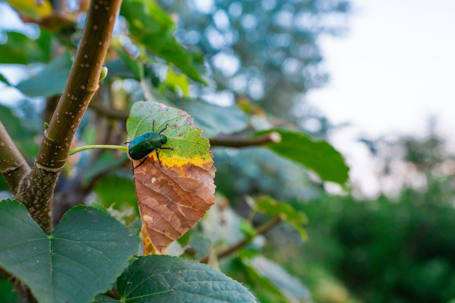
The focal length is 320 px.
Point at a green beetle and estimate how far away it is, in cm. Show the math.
Position in the image: (147, 145)
Edges: (129, 156), (168, 125)
Span in the image = √((168 − 129)² + (156 − 125)²) = 50 px
Actual span ≈ 2.4 cm
Depth = focal length × actual span ÷ span in the image = 320 × 2.4 ÷ 50 = 15.4 cm
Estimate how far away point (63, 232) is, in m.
0.14
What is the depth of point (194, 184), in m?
0.15
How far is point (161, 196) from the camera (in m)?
0.16
